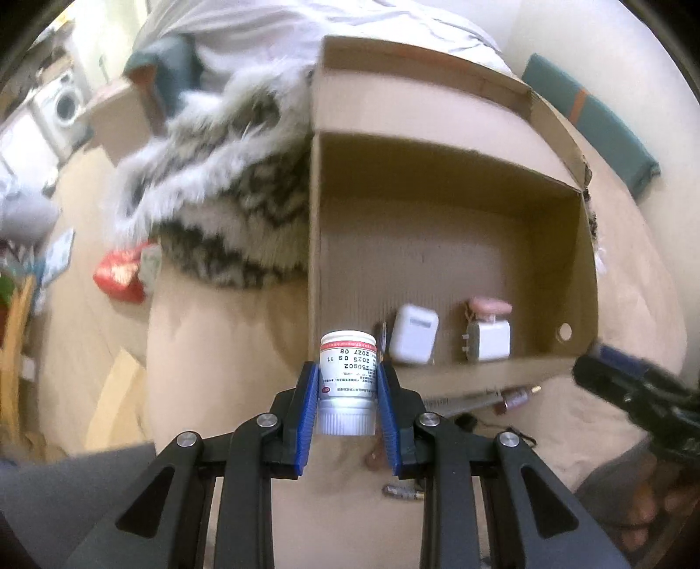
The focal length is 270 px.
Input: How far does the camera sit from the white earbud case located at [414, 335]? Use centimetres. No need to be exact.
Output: 24 centimetres.
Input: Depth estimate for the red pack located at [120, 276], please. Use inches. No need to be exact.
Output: 24 inches.
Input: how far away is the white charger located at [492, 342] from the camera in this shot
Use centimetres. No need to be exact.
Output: 24 centimetres.
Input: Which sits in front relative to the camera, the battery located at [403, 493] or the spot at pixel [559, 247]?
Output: The battery located at [403, 493].
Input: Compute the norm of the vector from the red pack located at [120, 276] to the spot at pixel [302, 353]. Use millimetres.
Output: 771 millimetres.
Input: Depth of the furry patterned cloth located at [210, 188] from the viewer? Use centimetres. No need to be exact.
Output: 21 centimetres.
